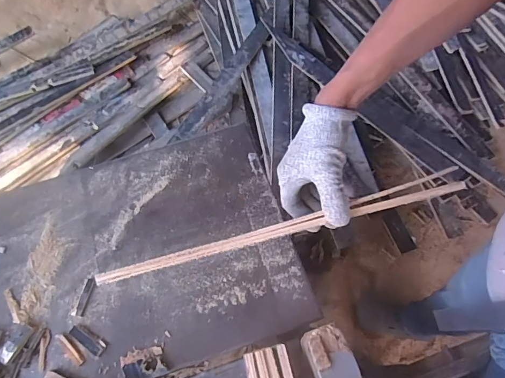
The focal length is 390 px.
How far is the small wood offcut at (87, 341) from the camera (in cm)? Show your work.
Edge pixels: (72, 325), (103, 352)
Real size ~ 6.4 cm
Apparent size = sqrt((103 - 72)**2 + (352 - 325)**2) = 41 px
Depth = focal length * real size / apparent size = 390 * 6.4 / 41 = 60.9 cm
